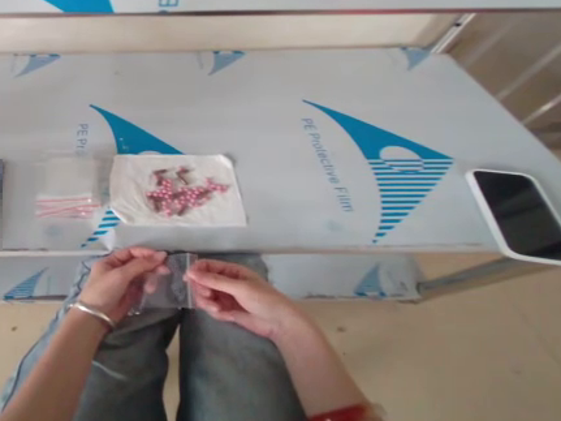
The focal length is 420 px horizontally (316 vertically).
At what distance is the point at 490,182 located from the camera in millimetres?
694

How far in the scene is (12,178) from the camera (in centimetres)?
50.1

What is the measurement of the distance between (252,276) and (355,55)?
598 millimetres

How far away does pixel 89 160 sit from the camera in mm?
545

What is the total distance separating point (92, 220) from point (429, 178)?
0.457 metres

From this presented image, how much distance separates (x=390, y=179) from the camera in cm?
66.4

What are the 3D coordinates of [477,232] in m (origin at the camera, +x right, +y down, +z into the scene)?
(0.213, 0.020, 0.645)

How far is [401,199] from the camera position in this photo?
64.4 centimetres

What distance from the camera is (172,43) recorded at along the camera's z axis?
698mm

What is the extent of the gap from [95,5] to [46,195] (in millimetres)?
428

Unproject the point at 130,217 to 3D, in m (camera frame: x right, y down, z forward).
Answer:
(-0.183, 0.019, 0.527)

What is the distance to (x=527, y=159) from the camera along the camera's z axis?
72.4 cm

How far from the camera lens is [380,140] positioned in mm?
699

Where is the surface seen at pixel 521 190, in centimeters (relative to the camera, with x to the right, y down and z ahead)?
(29.3, -5.0, 71.6)

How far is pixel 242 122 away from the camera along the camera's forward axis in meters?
0.660
